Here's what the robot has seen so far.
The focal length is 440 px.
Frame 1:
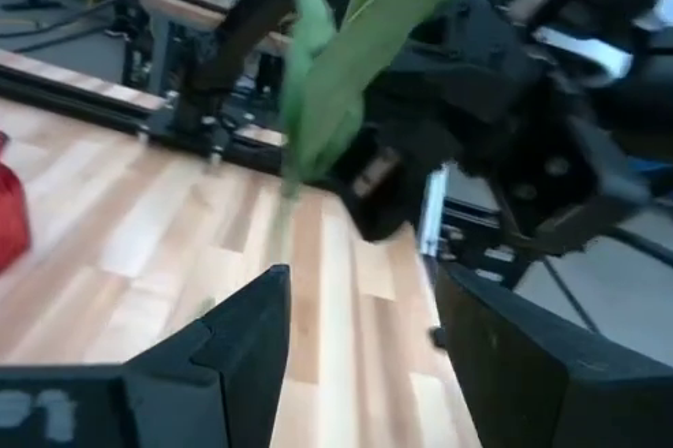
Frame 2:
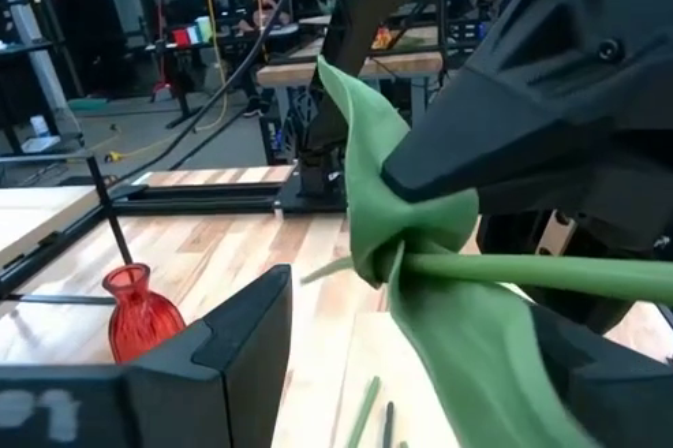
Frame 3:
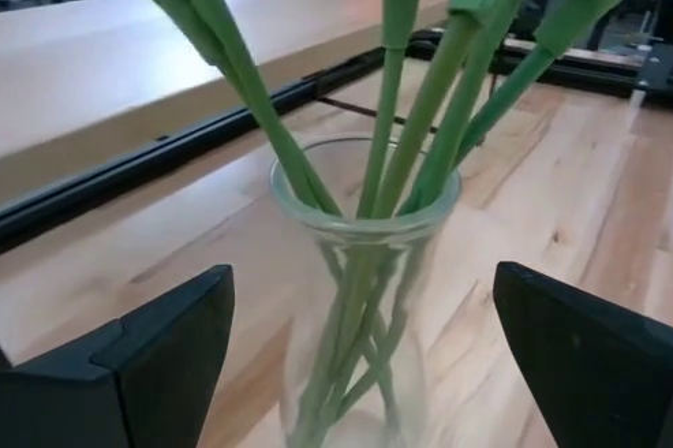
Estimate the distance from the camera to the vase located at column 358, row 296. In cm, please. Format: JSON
{"estimate_cm": 11.5}
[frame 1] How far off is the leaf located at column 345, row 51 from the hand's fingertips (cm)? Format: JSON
{"estimate_cm": 7.5}
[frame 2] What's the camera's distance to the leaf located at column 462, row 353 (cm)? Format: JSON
{"estimate_cm": 8.5}
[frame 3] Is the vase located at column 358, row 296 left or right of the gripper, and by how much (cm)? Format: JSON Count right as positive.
{"right_cm": -0.2}
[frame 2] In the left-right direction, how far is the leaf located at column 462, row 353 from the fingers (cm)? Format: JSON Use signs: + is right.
{"right_cm": 1.6}
